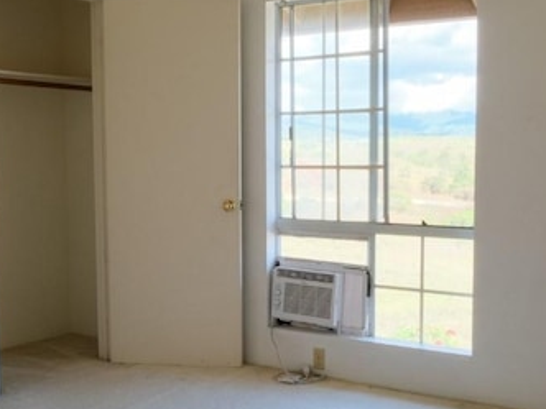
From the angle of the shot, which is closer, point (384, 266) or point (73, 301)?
point (384, 266)

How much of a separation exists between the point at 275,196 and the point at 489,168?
4.27 feet

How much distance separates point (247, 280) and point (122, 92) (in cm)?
130

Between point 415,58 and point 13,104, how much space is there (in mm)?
2603

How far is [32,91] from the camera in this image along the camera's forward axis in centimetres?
493

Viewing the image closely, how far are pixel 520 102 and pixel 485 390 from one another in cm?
139

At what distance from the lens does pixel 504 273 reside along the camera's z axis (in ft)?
11.4

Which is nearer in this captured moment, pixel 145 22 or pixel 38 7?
pixel 145 22

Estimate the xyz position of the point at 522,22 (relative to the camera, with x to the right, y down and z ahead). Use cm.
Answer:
(115, -84, 337)

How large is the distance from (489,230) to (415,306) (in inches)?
24.3

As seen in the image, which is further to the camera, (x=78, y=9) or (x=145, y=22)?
(x=78, y=9)

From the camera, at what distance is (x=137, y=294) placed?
4.39 metres

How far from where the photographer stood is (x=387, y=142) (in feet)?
12.7

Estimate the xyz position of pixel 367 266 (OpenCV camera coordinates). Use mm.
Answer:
(516, 341, 4002)

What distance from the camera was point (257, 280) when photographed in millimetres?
4293

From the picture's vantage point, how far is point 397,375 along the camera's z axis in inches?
150

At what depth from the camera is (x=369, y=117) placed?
12.9 ft

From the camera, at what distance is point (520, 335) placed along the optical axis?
3452 millimetres

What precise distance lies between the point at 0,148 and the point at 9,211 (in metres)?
0.40

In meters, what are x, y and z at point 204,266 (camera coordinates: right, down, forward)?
(-0.39, 0.36, 4.28)

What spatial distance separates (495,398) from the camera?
11.6ft
